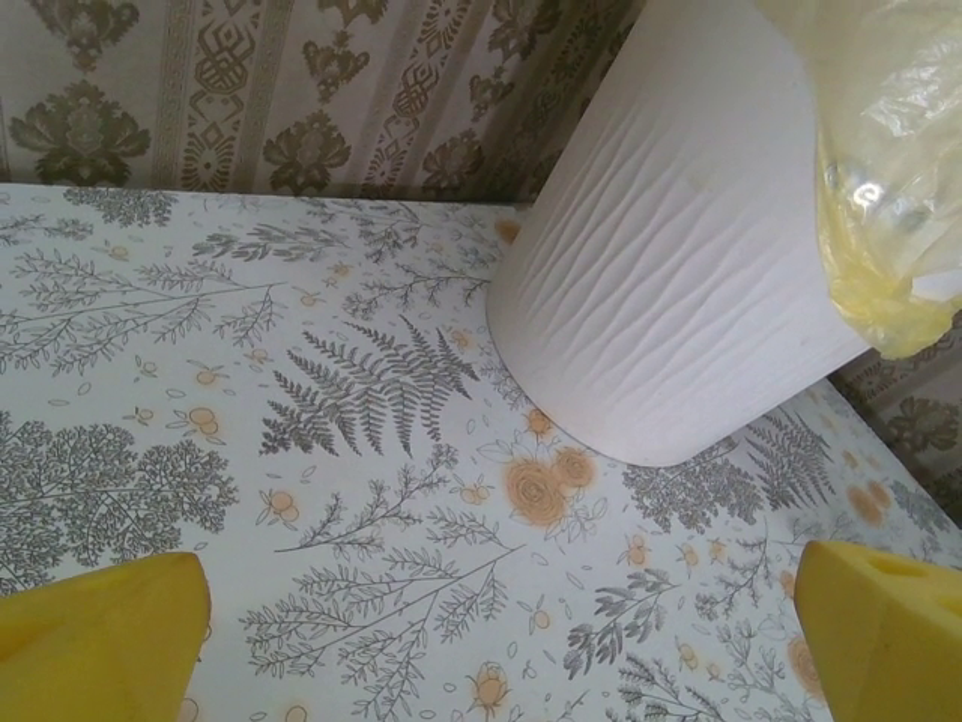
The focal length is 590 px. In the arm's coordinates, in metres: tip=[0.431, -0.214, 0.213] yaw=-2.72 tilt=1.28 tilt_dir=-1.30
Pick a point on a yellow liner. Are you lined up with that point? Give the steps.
Yellow liner: pixel (887, 181)
Going straight down, the gripper lands: below the image
Gap right in the image ≈ 0.155 m
Gap up in the image ≈ 0.177 m
Image right, in the arm's axes = (cos(yaw), sin(yaw)) = (cos(-2.72), sin(-2.72)) = (-0.912, -0.409)
Image up, in the arm's axes = (-sin(yaw), cos(yaw)) = (0.409, -0.912)
Move = gap right · image right + gap up · image up = 0.155 · (-0.912, -0.409) + 0.177 · (0.409, -0.912) = (-0.069, -0.225) m
Target = tip + move = (0.431, -0.214) + (-0.069, -0.225) = (0.362, -0.439) m
Length of the move = √((-0.069)² + (-0.225)²) = 0.235 m
Lined up (within 0.02 m)? 0.235 ≥ 0.02, so no
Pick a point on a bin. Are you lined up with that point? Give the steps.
Bin: pixel (675, 271)
Going straight down, the gripper lands: below the image
Gap right in the image ≈ 0.127 m
Gap up in the image ≈ 0.210 m
Image right, in the arm's axes = (cos(yaw), sin(yaw)) = (cos(-2.72), sin(-2.72)) = (-0.912, -0.409)
Image up, in the arm's axes = (-sin(yaw), cos(yaw)) = (0.409, -0.912)
Move = gap right · image right + gap up · image up = 0.127 · (-0.912, -0.409) + 0.210 · (0.409, -0.912) = (-0.030, -0.243) m
Target = tip + move = (0.431, -0.214) + (-0.030, -0.243) = (0.401, -0.457) m
Length of the move = √((-0.030)² + (-0.243)²) = 0.245 m
Lined up (within 0.02 m)? 0.245 ≥ 0.02, so no
